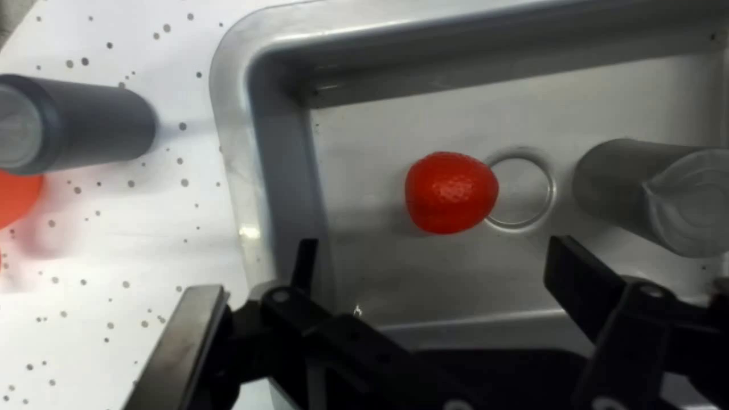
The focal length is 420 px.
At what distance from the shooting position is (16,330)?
19.3cm

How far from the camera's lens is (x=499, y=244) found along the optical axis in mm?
229

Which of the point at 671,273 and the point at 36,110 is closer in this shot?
the point at 36,110

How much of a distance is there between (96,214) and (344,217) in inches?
4.60

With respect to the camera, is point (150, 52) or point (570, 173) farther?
point (570, 173)

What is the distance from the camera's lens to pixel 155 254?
7.06 inches

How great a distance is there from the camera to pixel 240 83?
159mm

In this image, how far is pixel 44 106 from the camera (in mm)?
114

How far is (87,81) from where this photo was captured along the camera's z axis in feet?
0.54

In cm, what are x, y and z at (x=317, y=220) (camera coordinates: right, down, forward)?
(-2.5, 0.8, 22.4)

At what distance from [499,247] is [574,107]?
0.265 feet

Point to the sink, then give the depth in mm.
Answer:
[512, 102], 210 mm

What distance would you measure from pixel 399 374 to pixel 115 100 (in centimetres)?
13.5

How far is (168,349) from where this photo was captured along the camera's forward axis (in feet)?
0.30

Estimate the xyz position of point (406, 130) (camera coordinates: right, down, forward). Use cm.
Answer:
(2.3, -4.0, 22.0)

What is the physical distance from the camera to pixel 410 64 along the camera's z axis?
201mm

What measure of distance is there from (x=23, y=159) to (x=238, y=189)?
0.07 m

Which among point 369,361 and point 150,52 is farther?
point 150,52
